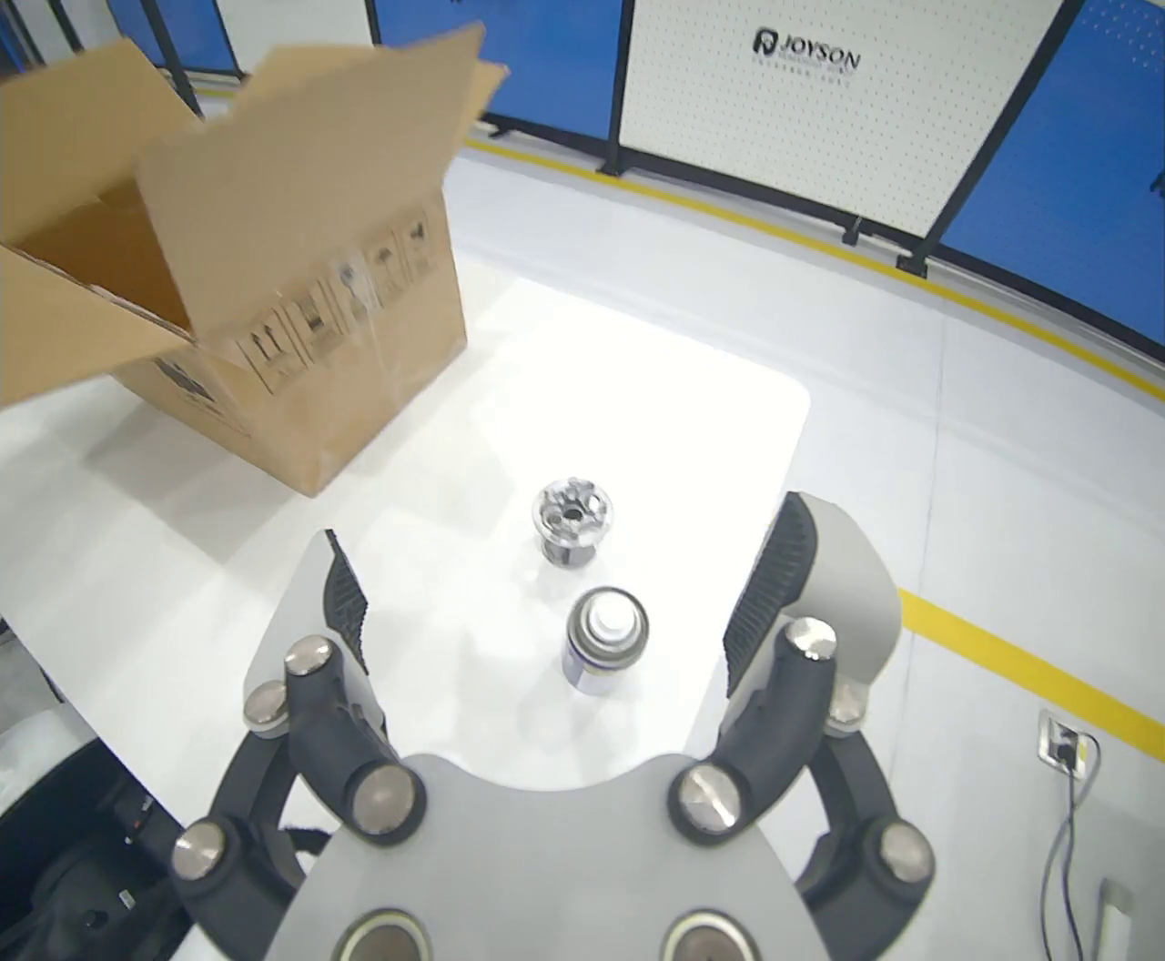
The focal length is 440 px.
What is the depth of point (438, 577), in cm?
33.7
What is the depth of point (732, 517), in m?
0.369
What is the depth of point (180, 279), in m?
0.199
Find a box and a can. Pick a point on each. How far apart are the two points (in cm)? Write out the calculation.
Box: at (257, 268), depth: about 23.8 cm
Can: at (608, 619), depth: about 21.8 cm
Offset across the image: about 27.2 cm
Depth offset = 23.8 - 21.8 = 2.0 cm
Distance = sqrt(offset across the image^2 + depth offset^2) = sqrt(27.2^2 + 2.0^2) = 27.3 cm
